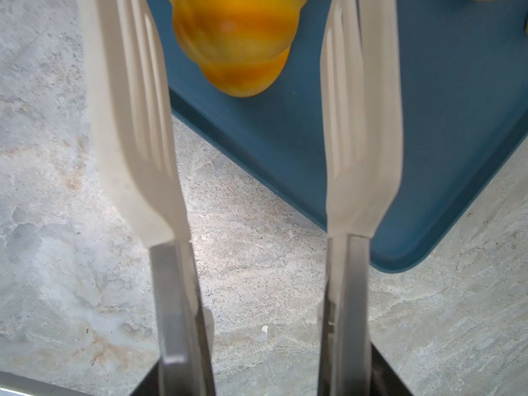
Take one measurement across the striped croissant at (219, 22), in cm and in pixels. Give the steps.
Real span ≈ 5.5 cm
Opposite edges: (172, 22), (298, 22)
Apparent span = 298 - 172 = 126 px
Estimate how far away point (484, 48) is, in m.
0.174
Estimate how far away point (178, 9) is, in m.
0.105
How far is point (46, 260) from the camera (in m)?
0.157
